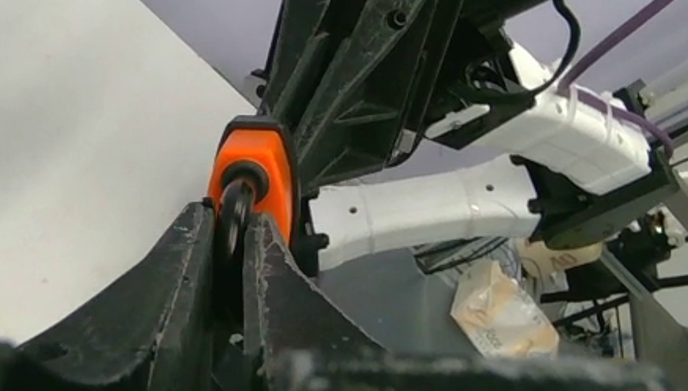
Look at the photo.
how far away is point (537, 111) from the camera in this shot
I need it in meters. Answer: Approx. 0.448 meters
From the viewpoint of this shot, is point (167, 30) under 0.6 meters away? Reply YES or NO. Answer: NO
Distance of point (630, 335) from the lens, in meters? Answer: Approx. 2.445 meters
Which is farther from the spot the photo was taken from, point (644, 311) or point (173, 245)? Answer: Point (644, 311)
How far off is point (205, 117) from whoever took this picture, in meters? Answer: Approx. 0.783 meters
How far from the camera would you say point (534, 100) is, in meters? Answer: Approx. 0.429 meters
